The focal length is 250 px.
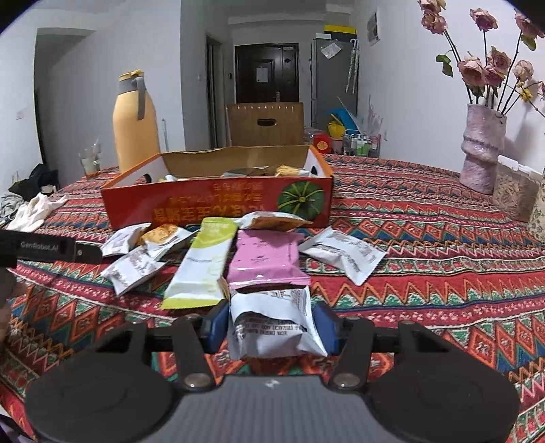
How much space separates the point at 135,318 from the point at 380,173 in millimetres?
593

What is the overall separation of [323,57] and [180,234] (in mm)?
3109

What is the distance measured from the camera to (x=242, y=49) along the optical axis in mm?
3694

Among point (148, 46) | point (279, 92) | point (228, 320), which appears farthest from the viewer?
point (279, 92)

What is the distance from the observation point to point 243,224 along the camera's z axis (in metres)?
0.289

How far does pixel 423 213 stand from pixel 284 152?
0.956 feet

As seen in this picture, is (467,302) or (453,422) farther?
(467,302)

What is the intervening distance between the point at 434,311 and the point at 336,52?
320.3 cm

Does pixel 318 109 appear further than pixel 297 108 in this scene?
Yes

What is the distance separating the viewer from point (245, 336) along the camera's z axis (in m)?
0.116

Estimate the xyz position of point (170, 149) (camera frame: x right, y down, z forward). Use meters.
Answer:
(-1.231, -1.156, 2.697)

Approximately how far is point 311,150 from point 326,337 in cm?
42.9

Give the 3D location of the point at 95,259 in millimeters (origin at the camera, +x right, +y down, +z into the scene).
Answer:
(-176, 14, 206)

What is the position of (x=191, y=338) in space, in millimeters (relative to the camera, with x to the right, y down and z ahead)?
(-27, 30, 76)

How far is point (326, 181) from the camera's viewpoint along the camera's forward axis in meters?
0.294

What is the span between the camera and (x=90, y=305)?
0.202 meters

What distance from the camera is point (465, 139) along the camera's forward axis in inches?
19.95

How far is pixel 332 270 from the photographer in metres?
0.253

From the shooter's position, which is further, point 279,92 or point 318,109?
point 279,92

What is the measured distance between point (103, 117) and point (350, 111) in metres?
3.177

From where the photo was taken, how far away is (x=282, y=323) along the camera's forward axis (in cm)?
12.1

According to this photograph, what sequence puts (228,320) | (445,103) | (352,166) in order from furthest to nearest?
1. (445,103)
2. (352,166)
3. (228,320)

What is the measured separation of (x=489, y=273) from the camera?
231 mm
